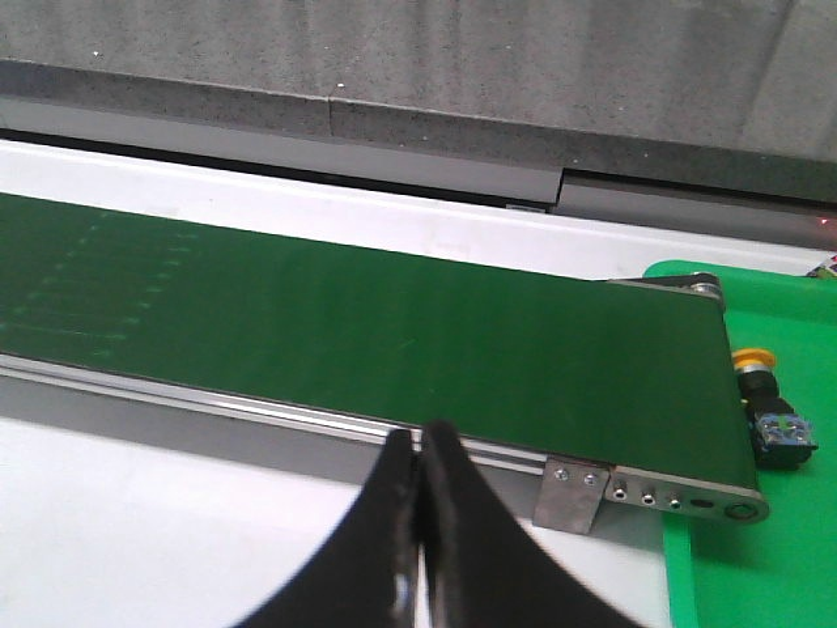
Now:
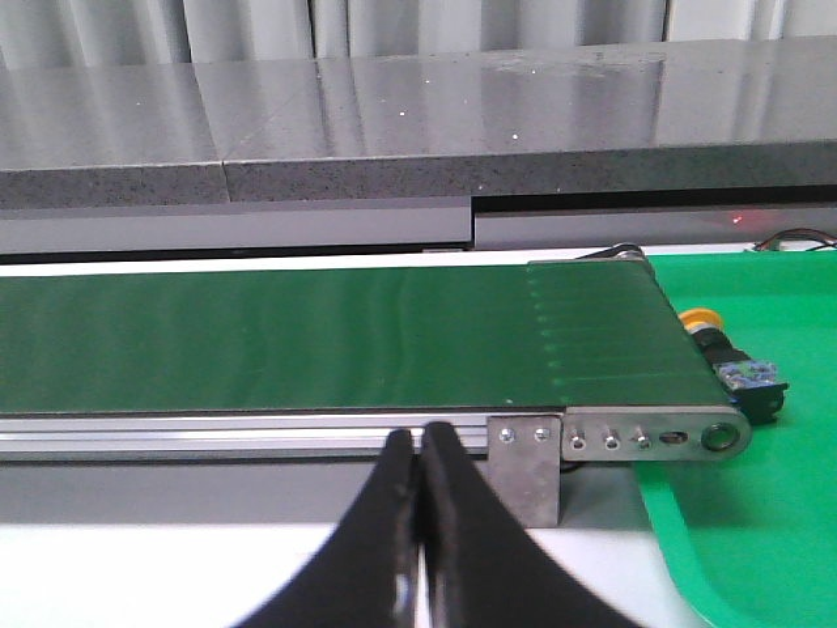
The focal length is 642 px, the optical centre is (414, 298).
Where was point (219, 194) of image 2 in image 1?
[321, 127]
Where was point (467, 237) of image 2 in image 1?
[552, 199]
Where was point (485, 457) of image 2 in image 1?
[537, 482]
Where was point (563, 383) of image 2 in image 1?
[617, 437]
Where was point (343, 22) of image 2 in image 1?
out of view
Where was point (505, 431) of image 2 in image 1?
[560, 471]
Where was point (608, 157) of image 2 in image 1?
[711, 154]
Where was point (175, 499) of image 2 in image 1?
[278, 447]
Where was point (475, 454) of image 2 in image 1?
[530, 472]
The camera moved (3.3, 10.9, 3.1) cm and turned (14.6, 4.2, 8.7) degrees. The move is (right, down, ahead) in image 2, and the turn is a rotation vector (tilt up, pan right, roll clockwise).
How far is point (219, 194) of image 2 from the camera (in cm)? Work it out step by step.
In image 1: (321, 127)
Lens distortion: small
Corrected for the turn = (321, 127) rotated by (-14.6, -4.2, -8.7) degrees = (264, 312)
Disparity in y = 312 - 194 = 118 px
Pixels from centre = 312 - 298 = 14 px
Depth = (focal length * move down - pixels from centre * move ahead) / disparity = (642 * 10.9 - 14 * 3.1) / 118 = (6997.8 - 43.4) / 118 = 6954.4 / 118 = 58.9 cm
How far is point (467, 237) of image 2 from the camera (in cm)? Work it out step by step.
In image 1: (552, 199)
Lens distortion: small
Corrected for the turn = (552, 199) rotated by (-14.6, -4.2, -8.7) degrees = (498, 347)
Disparity in y = 347 - 237 = 110 px
Pixels from centre = 347 - 298 = 49 px
Depth = (focal length * move down - pixels from centre * move ahead) / disparity = (642 * 10.9 - 49 * 3.1) / 110 = (6997.8 - 151.9) / 110 = 6845.9 / 110 = 62.2 cm
